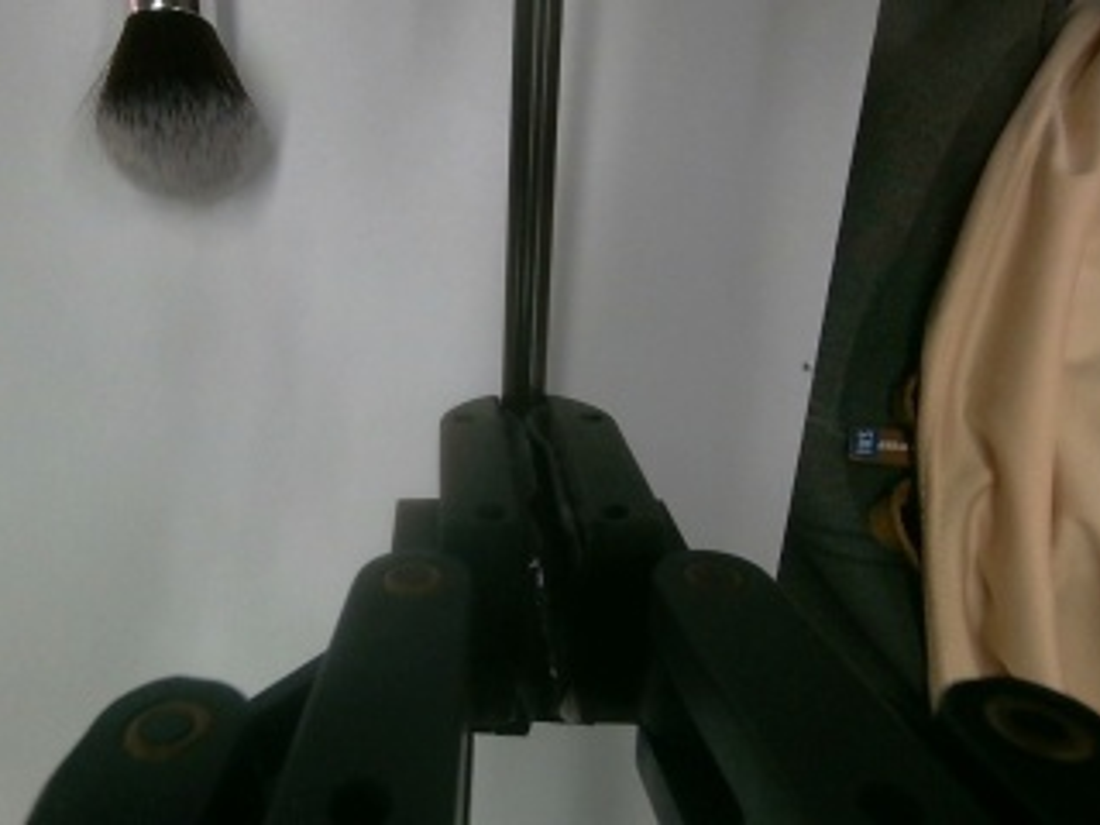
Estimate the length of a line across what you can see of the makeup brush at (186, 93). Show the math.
Actual size ~ 3.2 cm
Edges: (102, 136), (234, 70)
Size in the image = sqrt((234 - 102)**2 + (136 - 70)**2) = 148 px
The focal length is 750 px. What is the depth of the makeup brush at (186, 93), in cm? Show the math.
Depth = focal length * actual size / size in the image = 750 * 3.2 / 148 = 16.2 cm
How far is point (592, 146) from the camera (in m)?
0.191
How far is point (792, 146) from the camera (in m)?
0.196
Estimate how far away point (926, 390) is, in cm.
24.7
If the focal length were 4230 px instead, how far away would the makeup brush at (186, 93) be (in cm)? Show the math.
Depth = focal length * actual size / size in the image = 4230 * 3.2 / 148 = 91.5 cm
